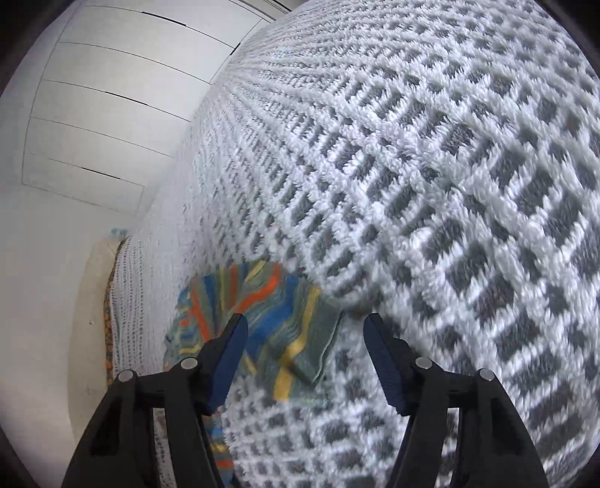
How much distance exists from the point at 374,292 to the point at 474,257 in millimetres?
57

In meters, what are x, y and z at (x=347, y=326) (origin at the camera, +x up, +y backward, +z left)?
(-0.039, -0.128, -0.025)

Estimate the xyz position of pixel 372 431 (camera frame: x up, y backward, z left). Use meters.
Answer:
(-0.093, -0.095, -0.037)

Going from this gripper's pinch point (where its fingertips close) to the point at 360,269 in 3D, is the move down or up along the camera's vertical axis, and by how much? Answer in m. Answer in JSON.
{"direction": "up", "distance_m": 0.030}

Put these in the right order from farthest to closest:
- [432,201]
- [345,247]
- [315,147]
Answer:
[315,147], [345,247], [432,201]

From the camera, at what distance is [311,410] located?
0.425 feet

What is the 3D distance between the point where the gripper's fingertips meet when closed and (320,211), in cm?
8.0

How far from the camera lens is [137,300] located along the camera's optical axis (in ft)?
2.986

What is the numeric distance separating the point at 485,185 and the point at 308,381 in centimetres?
15.3

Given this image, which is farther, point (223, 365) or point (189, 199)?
point (189, 199)

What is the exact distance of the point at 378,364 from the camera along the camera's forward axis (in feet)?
0.286

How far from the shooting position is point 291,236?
18.5 cm

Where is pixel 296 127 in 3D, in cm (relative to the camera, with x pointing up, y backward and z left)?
(13.6, -21.3, 0.8)

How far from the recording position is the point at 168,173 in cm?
116.1

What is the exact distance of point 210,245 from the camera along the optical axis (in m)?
0.319

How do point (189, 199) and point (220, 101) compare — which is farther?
point (220, 101)

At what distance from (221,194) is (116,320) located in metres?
1.127

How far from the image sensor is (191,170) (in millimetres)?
600

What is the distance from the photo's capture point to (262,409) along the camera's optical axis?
0.545 ft

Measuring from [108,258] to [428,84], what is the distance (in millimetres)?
1909

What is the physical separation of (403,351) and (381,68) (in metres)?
0.212

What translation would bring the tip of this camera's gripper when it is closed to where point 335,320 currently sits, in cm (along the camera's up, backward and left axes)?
(-0.1, -0.6, -1.8)

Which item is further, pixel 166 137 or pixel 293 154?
pixel 166 137

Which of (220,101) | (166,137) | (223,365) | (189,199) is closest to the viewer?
(223,365)

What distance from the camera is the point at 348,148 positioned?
0.157 m

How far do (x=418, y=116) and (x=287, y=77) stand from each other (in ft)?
0.845

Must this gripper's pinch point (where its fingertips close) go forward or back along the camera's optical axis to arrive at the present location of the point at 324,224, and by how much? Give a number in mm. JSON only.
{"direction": "forward", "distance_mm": 32}
